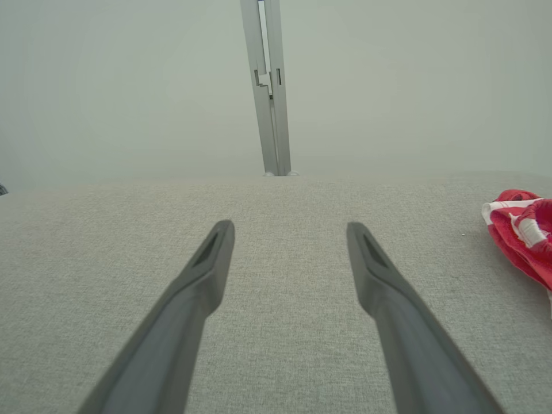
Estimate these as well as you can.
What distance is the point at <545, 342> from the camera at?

about 19.4 centimetres

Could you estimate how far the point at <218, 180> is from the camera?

about 48.2 centimetres

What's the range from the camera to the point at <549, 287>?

about 20.6 centimetres

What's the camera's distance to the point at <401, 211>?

about 34.3 centimetres

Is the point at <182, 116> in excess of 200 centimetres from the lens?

no

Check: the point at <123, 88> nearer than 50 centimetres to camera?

no

